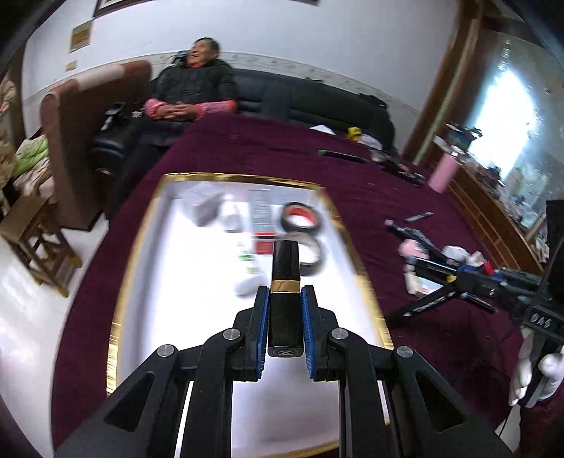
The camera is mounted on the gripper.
Which is more close to camera, pixel (261, 138) or pixel (360, 92)?
(a) pixel (360, 92) (b) pixel (261, 138)

b

Need the closer of pixel (179, 311) and pixel (403, 231) to the camera.
(a) pixel (179, 311) (b) pixel (403, 231)

a

Is pixel (163, 72) more in the foreground than pixel (216, 231)?
(a) No (b) Yes

a

Find the depth of pixel (222, 110).
(a) 92.7 cm (b) 199.6 cm

a

Find the real distance, not the image one, between pixel (403, 231) and pixel (163, 72).
(a) 88.2 cm (b) 154.6 cm

b

